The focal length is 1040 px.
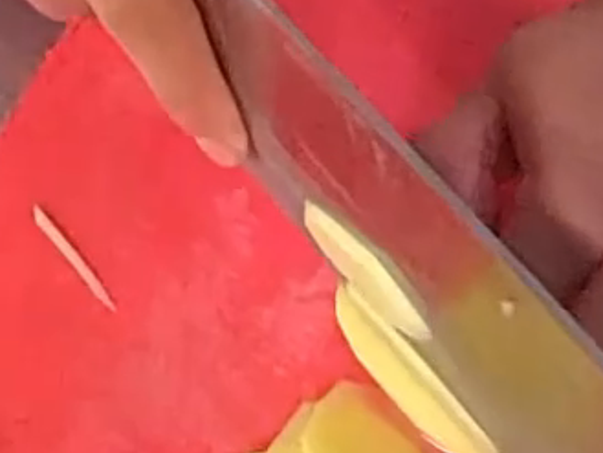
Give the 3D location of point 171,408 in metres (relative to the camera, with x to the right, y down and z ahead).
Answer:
(-0.037, 0.052, 0.298)

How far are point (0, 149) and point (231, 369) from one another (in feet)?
0.360

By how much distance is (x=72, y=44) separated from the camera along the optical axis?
359mm

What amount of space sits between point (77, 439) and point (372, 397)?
8.4 centimetres

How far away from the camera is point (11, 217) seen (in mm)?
328

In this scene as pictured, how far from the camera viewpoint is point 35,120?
34.6 centimetres

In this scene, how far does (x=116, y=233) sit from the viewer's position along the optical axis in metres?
0.324

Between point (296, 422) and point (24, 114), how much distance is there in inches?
5.68

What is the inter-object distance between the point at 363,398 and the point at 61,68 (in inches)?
6.16

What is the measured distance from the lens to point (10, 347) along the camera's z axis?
30.5cm

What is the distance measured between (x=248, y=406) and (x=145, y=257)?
58 mm

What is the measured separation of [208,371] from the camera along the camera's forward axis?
0.304m

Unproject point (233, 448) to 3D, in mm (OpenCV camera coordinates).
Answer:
(-19, 62, 292)

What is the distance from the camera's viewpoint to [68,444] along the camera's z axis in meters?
0.290

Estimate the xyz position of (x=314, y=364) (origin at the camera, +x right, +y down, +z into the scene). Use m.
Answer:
(0.004, 0.040, 0.302)

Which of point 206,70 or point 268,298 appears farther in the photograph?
point 268,298

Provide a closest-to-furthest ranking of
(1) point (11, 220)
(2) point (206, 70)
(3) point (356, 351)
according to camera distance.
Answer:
(2) point (206, 70)
(3) point (356, 351)
(1) point (11, 220)

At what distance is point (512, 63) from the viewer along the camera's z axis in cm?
26.8

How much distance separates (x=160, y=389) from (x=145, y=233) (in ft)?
0.169

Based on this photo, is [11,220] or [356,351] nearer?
[356,351]

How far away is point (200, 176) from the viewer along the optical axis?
1.092 ft

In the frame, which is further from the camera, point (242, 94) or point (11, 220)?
point (11, 220)

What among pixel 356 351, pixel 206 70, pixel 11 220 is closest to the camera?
pixel 206 70
